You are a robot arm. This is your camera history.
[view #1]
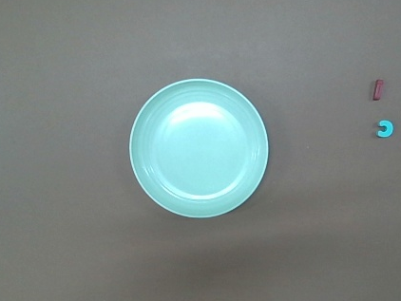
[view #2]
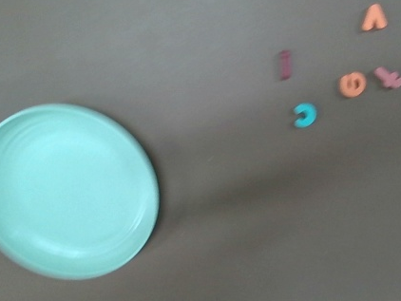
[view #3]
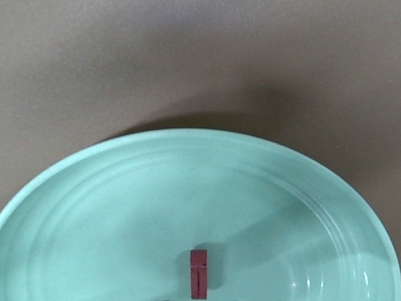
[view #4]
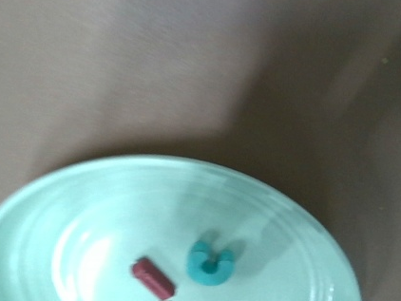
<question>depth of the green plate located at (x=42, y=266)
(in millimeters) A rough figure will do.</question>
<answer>199 mm</answer>
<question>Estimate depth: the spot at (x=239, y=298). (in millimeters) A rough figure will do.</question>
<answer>198 mm</answer>
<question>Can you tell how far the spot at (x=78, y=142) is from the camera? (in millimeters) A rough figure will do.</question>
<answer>174 mm</answer>
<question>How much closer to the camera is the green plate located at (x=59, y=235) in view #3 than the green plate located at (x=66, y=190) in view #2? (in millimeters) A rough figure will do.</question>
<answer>252 mm</answer>
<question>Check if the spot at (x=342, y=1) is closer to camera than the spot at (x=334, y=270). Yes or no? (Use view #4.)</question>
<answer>yes</answer>
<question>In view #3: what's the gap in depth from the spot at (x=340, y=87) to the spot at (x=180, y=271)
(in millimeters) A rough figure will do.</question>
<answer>25 mm</answer>
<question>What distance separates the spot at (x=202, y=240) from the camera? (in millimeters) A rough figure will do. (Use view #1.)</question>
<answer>561 mm</answer>
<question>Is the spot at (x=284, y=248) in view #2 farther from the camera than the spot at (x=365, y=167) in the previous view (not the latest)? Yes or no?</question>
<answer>yes</answer>
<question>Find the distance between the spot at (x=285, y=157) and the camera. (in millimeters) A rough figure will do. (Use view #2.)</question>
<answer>417 mm</answer>
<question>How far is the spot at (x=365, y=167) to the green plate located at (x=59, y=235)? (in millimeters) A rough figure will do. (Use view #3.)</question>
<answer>147 mm</answer>
